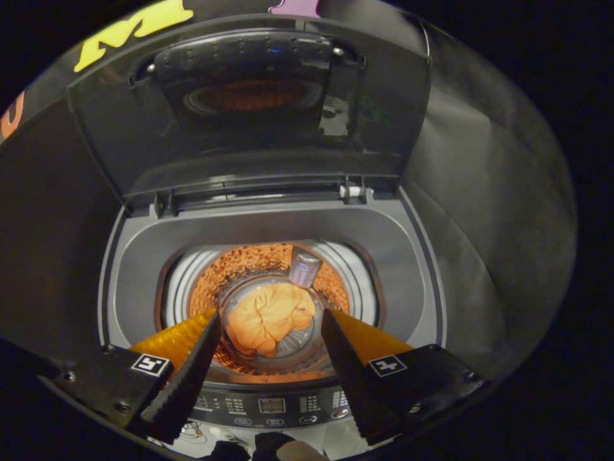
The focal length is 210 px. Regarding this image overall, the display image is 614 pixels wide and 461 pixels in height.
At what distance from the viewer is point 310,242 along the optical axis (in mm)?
279

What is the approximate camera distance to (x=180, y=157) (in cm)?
16.7

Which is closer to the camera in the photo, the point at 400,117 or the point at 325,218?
the point at 400,117

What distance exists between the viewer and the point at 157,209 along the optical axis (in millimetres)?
190

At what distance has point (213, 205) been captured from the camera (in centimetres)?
21.2

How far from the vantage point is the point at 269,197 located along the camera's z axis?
0.731ft

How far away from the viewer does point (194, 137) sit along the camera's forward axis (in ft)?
0.509

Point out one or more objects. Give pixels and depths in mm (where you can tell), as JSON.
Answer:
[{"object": "washing machine", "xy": [142, 256], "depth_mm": 188}, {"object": "drum", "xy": [244, 269]}]

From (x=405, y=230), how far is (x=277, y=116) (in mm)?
195

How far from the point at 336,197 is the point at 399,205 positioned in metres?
0.086

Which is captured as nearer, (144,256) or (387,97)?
(387,97)

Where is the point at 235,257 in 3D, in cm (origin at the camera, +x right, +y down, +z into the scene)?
(-9.2, 4.0, 25.5)

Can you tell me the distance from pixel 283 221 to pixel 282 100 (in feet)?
0.487

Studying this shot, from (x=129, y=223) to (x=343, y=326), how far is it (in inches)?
10.28

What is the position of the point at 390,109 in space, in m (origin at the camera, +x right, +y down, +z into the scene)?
(0.092, -0.141, 0.162)

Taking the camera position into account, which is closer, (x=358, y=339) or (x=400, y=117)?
(x=358, y=339)

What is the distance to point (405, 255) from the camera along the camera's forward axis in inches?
8.54

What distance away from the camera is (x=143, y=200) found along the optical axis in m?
0.188
